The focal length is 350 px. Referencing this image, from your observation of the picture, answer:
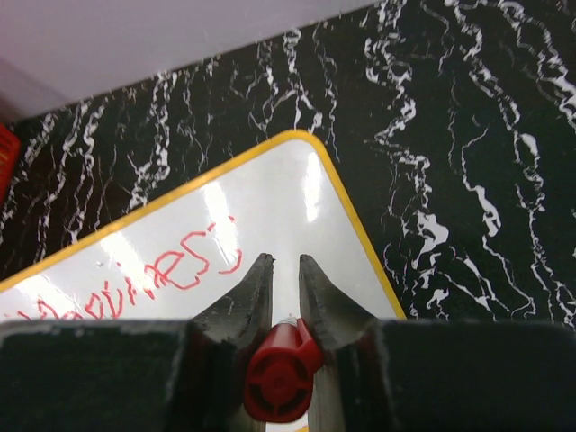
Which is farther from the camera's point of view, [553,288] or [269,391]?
[553,288]

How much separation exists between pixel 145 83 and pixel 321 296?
1.943 feet

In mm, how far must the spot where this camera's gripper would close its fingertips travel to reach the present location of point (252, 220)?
93

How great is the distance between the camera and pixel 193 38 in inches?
20.67

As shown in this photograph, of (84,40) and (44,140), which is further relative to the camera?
(44,140)

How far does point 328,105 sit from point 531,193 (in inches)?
9.44

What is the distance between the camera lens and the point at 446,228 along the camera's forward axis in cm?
32.9

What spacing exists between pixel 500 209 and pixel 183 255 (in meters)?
0.281

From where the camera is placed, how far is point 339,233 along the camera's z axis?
242 mm

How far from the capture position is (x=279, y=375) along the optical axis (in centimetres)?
7.1

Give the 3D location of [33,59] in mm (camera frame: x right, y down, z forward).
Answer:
(-398, -247, 538)

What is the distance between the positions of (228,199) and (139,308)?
0.101m

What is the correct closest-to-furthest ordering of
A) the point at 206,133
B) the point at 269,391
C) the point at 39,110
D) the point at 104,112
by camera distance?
the point at 269,391, the point at 206,133, the point at 104,112, the point at 39,110

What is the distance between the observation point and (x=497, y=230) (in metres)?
0.314

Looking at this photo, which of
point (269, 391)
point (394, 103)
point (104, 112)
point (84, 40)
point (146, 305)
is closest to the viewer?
point (269, 391)

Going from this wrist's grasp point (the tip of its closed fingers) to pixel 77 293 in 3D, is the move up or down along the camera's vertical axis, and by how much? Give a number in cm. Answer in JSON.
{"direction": "down", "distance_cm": 3.2}

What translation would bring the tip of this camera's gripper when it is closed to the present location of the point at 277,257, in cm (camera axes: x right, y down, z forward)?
(-0.8, 0.7, 9.4)

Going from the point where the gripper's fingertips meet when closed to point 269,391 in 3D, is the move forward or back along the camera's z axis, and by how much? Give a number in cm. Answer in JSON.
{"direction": "back", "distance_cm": 7.8}

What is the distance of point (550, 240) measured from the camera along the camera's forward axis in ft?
0.977

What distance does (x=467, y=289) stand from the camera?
302mm

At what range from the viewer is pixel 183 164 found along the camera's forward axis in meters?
0.470

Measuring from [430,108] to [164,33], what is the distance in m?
0.394

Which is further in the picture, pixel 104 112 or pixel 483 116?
pixel 104 112

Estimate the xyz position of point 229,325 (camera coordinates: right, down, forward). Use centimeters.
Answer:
(-1.4, 2.3, 7.7)

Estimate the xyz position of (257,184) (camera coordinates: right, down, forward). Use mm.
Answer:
(-22, -23, 231)

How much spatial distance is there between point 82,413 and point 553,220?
369mm

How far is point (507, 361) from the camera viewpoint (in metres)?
0.032
